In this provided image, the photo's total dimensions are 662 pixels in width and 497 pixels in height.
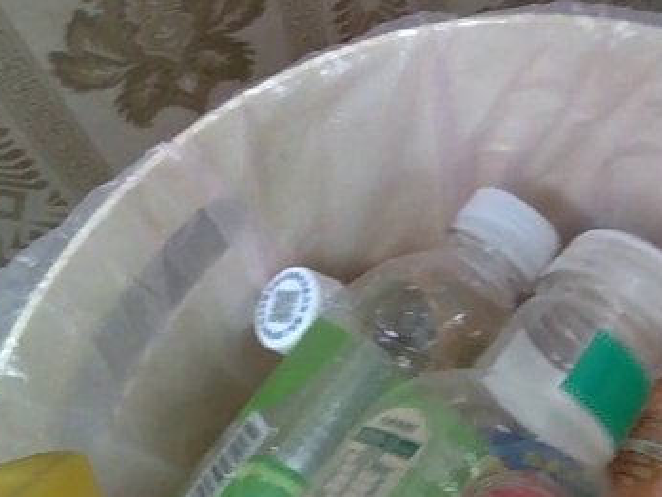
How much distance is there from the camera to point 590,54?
214 millimetres

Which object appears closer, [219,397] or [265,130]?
[265,130]

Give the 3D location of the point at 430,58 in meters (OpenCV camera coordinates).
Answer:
(0.032, -0.060, 0.230)

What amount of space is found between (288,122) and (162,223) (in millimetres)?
47

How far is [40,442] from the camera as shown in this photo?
18.7 centimetres

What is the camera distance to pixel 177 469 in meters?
0.237

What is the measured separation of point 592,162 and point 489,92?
47mm

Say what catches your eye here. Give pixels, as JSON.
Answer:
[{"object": "green tag", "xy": [609, 385]}, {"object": "clear bottle", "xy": [457, 278]}, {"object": "plastic bottles", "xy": [486, 421]}, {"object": "green-labelled bottle", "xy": [267, 450]}]

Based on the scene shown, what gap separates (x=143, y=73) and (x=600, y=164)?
0.156 m

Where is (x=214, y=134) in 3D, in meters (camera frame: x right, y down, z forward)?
(-0.031, -0.031, 0.208)

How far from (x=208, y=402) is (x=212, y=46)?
116 mm

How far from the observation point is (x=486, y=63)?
22.9 centimetres

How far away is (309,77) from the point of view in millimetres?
219

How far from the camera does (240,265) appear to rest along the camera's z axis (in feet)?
0.826

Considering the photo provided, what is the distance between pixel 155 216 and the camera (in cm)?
21.1

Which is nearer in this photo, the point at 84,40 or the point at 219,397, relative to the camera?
the point at 84,40

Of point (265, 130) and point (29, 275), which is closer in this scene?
point (29, 275)

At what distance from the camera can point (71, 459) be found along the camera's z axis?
9.6 centimetres
